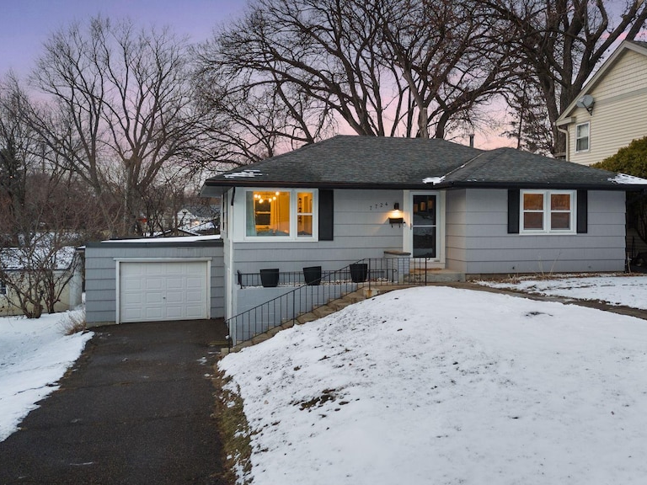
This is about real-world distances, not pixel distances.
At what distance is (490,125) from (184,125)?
56.1ft

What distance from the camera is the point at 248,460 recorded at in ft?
20.0

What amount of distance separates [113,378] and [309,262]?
5.30 m

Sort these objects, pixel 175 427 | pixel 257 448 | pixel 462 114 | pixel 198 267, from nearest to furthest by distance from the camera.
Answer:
1. pixel 257 448
2. pixel 175 427
3. pixel 198 267
4. pixel 462 114

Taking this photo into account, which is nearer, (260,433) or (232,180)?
(260,433)

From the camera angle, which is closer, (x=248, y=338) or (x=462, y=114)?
(x=248, y=338)

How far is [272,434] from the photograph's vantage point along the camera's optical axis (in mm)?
6389

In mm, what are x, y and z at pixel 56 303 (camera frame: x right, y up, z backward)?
(-13021, -2985, -27923)

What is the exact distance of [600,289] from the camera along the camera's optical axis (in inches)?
437

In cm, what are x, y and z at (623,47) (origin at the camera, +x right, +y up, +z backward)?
(1036, 673, -1849)

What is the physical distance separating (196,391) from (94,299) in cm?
862

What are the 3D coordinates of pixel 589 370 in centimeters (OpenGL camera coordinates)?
(284, -138, -576)

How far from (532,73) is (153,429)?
74.6 feet

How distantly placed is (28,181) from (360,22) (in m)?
23.7

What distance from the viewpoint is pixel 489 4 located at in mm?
22228

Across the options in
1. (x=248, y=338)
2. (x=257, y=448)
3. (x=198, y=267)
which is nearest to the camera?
(x=257, y=448)

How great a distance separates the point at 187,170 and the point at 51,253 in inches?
327

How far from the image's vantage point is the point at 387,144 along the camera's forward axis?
17.0 m

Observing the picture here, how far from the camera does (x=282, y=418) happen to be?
265 inches

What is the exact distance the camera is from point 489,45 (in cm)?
2399

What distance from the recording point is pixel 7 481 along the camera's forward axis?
6.29 m

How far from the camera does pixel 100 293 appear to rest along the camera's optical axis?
17047mm

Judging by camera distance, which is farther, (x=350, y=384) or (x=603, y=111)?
(x=603, y=111)
